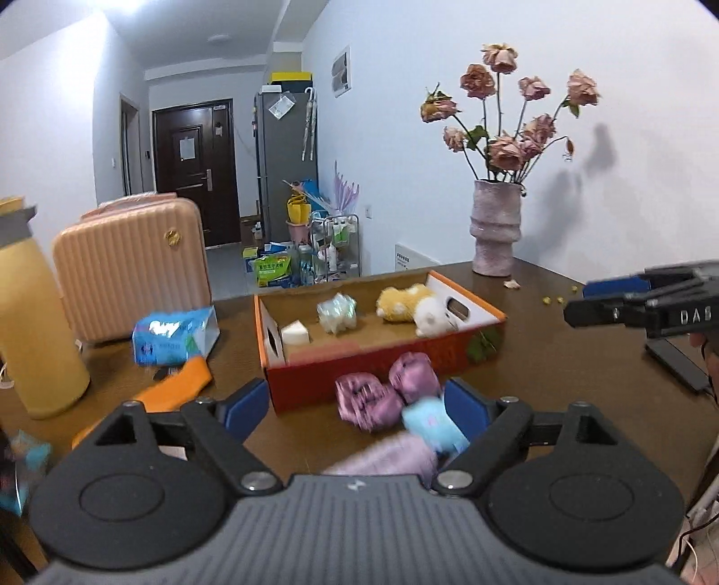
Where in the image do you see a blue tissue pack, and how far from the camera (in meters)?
[175, 335], 0.453 meters

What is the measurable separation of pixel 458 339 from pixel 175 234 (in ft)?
1.55

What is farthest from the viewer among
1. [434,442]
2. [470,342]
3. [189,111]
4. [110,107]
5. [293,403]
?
[189,111]

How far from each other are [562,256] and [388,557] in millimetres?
963

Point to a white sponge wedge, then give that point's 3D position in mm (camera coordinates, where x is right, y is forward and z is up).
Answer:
[295,333], at (-99, 516, -51)

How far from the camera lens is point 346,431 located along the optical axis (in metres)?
0.35

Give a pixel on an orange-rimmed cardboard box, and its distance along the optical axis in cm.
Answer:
(490, 315), 46.1 cm

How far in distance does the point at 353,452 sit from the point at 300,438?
0.06 meters

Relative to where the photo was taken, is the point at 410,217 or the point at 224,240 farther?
the point at 224,240

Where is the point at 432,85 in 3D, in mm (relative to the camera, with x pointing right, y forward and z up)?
(307, 1176, 901)

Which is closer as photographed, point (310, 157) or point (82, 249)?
point (82, 249)

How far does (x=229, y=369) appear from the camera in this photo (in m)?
0.46

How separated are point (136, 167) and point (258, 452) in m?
4.11

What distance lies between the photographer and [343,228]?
2.09 m

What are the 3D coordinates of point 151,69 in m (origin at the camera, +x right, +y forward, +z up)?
(-2.709, 2.967, 3.007)

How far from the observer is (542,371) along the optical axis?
1.386 feet

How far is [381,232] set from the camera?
1932 millimetres

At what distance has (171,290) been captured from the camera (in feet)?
1.74

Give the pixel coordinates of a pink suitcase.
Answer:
(134, 270)

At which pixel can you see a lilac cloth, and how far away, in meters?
[382,459], 0.243 meters

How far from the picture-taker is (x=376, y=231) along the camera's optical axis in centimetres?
200.4

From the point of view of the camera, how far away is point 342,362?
36.7 cm

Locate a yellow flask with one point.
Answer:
(35, 315)
